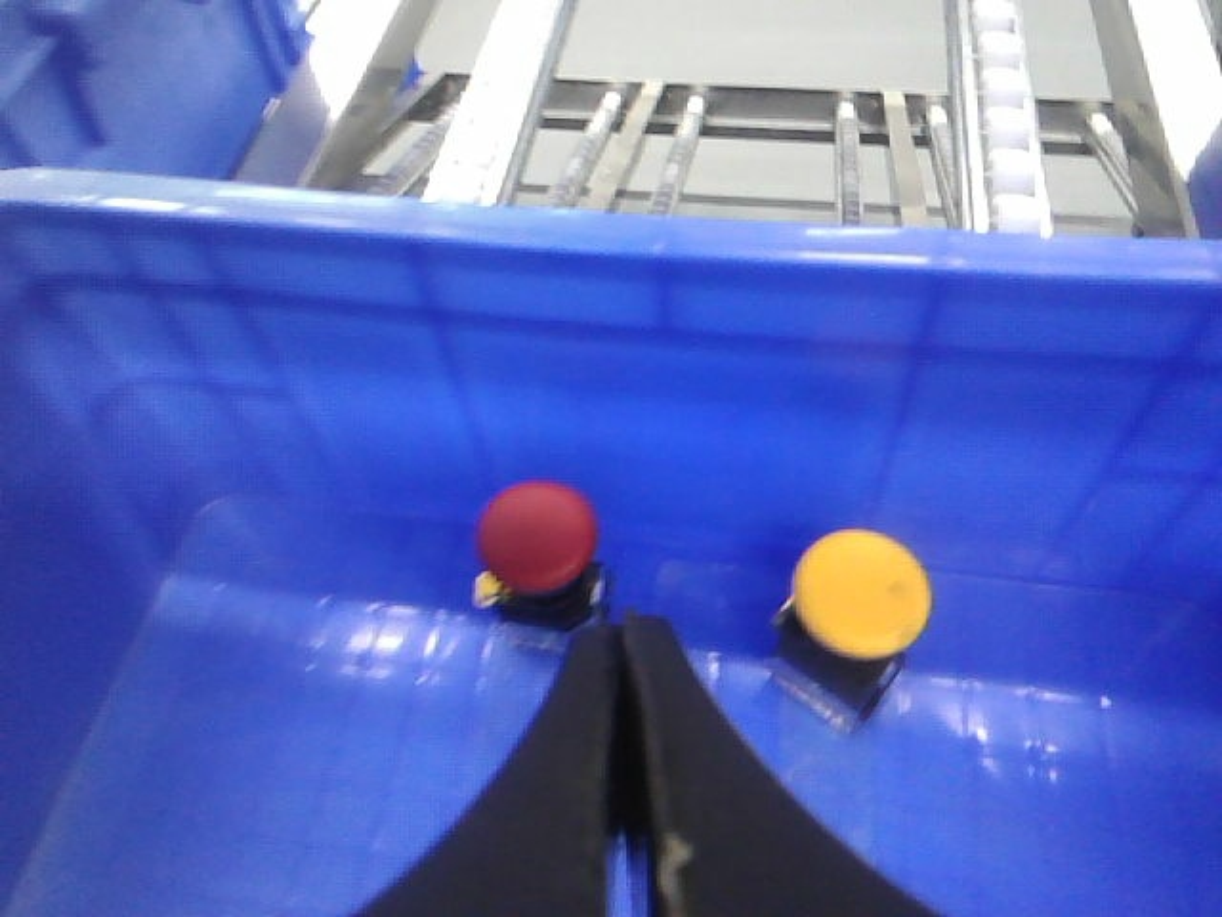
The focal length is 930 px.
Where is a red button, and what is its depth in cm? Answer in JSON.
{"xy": [537, 535], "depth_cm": 28.4}
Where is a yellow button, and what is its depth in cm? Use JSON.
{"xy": [863, 597], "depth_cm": 26.3}
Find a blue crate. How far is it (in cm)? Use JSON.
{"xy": [111, 85], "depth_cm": 39.3}
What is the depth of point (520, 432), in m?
0.308
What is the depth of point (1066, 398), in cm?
25.2
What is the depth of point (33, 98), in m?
0.354
